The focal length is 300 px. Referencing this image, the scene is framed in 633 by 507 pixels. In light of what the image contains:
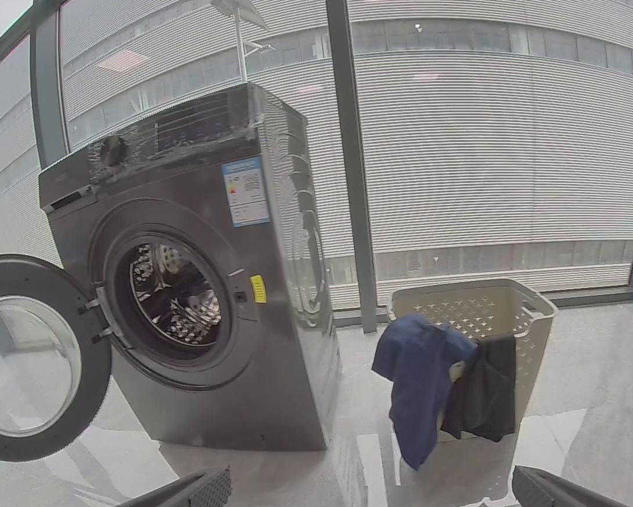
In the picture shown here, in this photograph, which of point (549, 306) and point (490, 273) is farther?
point (490, 273)

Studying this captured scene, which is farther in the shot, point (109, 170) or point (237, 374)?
point (237, 374)

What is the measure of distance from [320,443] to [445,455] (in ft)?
1.05

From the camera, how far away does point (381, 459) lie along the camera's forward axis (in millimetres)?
627

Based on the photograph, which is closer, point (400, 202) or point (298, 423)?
point (298, 423)

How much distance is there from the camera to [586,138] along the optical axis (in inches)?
40.13

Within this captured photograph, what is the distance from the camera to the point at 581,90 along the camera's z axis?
0.97 m

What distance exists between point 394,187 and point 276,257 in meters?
0.84

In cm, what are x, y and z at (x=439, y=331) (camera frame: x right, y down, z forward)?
(22.5, 13.9, 51.4)

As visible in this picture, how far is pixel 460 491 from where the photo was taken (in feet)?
1.58

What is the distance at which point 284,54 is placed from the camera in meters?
1.14

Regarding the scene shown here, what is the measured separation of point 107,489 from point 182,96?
1461 mm

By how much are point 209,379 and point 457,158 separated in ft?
3.89

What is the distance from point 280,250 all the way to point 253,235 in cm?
5.4

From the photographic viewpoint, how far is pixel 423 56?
1.08 metres

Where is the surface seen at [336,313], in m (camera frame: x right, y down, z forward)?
(0.092, 0.275, 1.388)

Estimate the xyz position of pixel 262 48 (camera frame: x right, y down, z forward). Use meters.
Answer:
(-0.232, -0.826, 1.144)

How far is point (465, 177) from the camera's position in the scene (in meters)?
1.18

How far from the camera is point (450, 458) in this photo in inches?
22.80

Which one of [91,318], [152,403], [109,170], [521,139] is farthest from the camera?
[521,139]

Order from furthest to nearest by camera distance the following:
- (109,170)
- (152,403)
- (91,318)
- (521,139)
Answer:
1. (521,139)
2. (152,403)
3. (91,318)
4. (109,170)

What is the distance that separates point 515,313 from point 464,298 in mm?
151

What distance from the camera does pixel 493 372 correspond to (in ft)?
1.68
